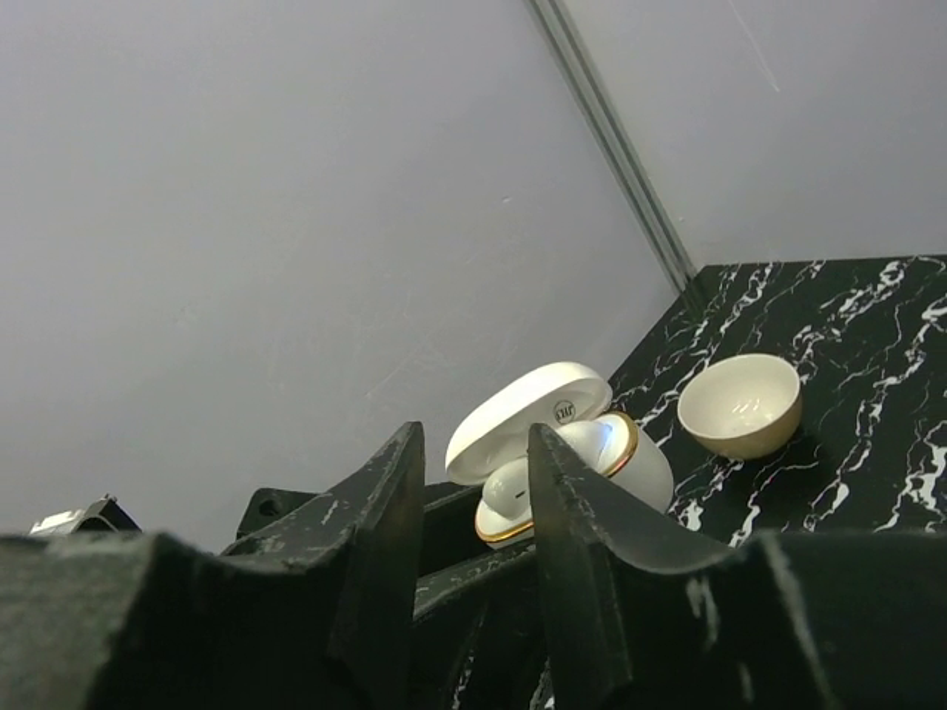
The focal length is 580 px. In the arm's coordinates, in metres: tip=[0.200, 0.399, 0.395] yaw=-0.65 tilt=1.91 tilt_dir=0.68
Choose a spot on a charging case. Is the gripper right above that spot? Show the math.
Charging case: at (564, 395)
Where the gripper would land: (512, 486)
Offset right in the picture ≈ 0.024 m
Offset up in the picture ≈ 0.008 m
Picture right, in the arm's axes = (cos(yaw), sin(yaw)) = (cos(-0.65), sin(-0.65)) = (0.796, -0.605)
Picture up, in the arm's axes = (-sin(yaw), cos(yaw)) = (0.605, 0.796)
Move = offset right × picture right + offset up × picture up = 0.024 × (0.796, -0.605) + 0.008 × (0.605, 0.796) = (0.024, -0.008) m
Goal = tip + move = (0.200, 0.399) + (0.024, -0.008) = (0.224, 0.391) m
Distance to move = √(0.024² + (-0.008)²) = 0.025 m
Lined up (within 0.02 m)? 0.025 ≥ 0.02, so no
